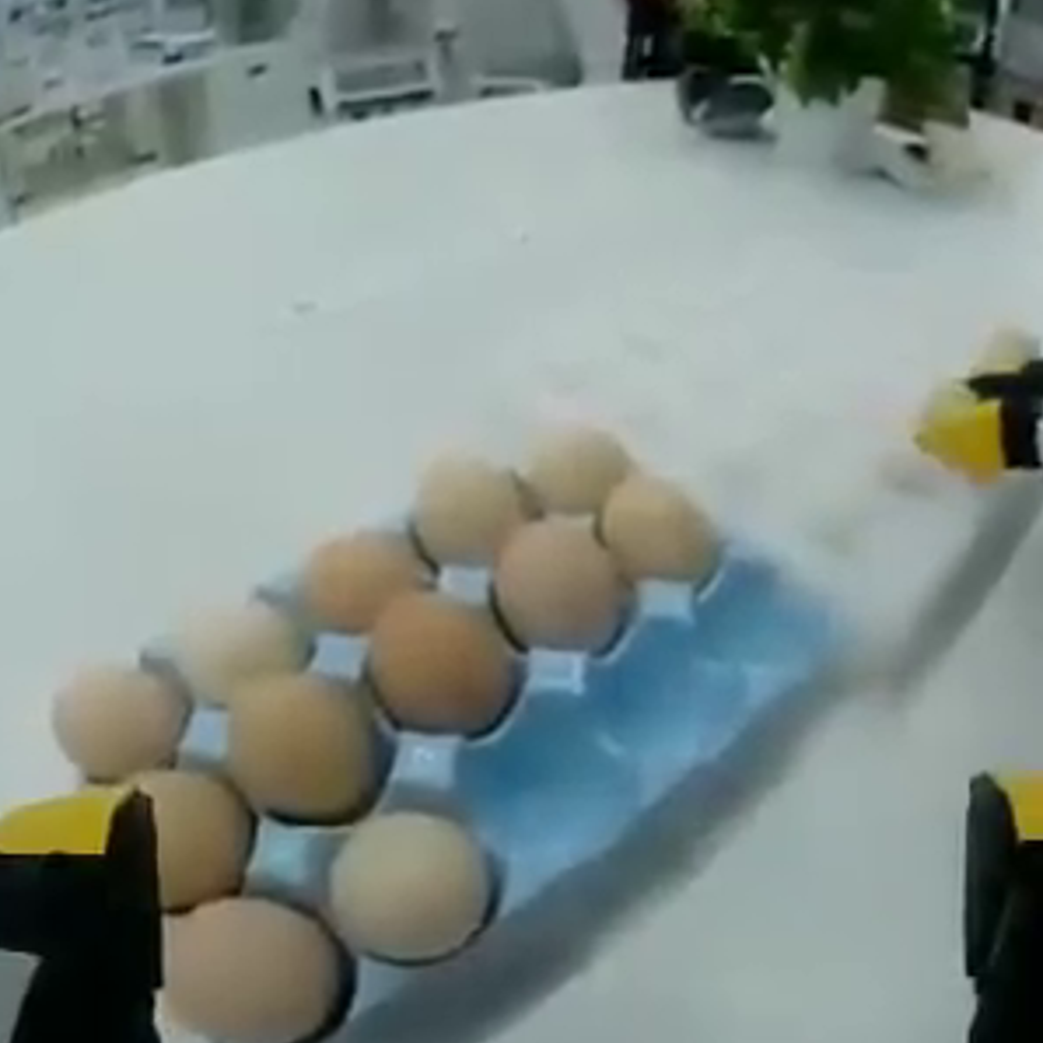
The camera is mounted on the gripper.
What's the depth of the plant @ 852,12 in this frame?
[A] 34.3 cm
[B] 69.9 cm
B
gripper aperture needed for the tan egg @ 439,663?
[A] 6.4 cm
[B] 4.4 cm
B
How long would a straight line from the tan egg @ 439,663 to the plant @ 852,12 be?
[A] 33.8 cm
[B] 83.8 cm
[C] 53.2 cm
B
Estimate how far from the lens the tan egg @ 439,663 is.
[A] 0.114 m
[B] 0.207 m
B
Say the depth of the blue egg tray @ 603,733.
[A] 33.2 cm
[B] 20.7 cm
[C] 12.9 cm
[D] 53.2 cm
B
